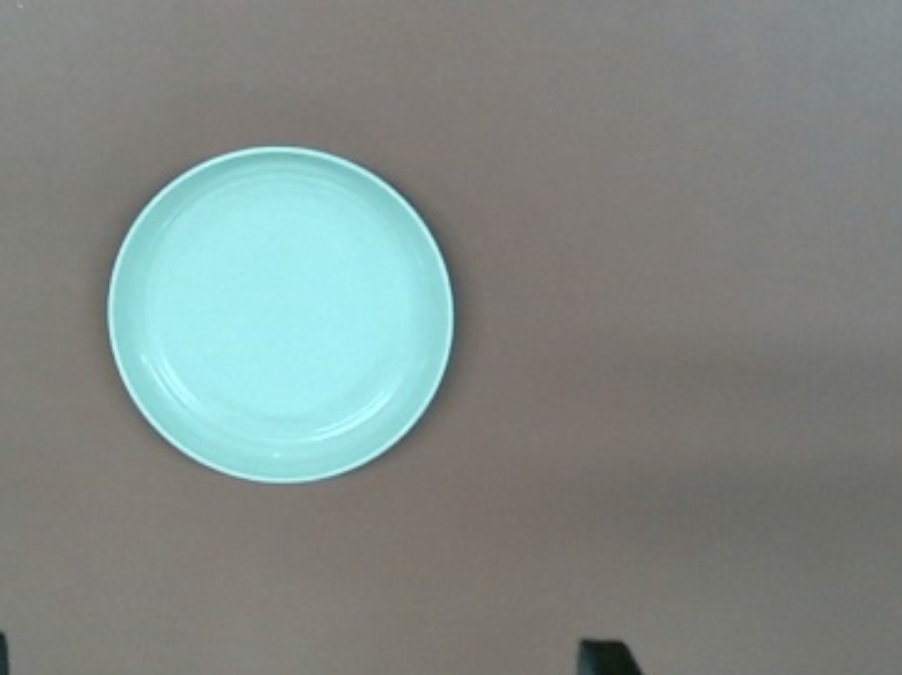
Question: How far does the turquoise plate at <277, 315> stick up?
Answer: 0.7 in.

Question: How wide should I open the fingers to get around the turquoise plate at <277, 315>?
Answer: 7.8 in.

